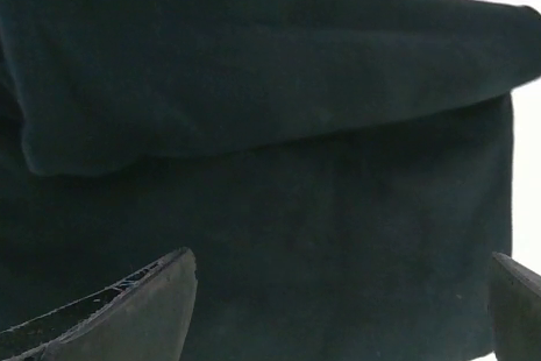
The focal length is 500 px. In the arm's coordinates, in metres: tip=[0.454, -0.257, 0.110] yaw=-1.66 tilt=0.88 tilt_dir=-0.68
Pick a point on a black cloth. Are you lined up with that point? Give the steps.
Black cloth: pixel (222, 103)
Spot straight below the gripper: (234, 210)
Gap right in the image ≈ -0.012 m
Gap up in the image ≈ 0.044 m
Image right, in the arm's axes = (cos(yaw), sin(yaw)) = (cos(-1.66), sin(-1.66)) = (-0.089, -0.996)
Image up, in the arm's axes = (-sin(yaw), cos(yaw)) = (0.996, -0.089)
Move = gap right × image right + gap up × image up = -0.012 × (-0.089, -0.996) + 0.044 × (0.996, -0.089) = (0.045, 0.008) m
New position = tip + move = (0.454, -0.257) + (0.045, 0.008) = (0.499, -0.249) m
Distance to move = √(0.045² + 0.008²) = 0.046 m
Lined up (within 0.02 m)? 0.046 ≥ 0.02, so no
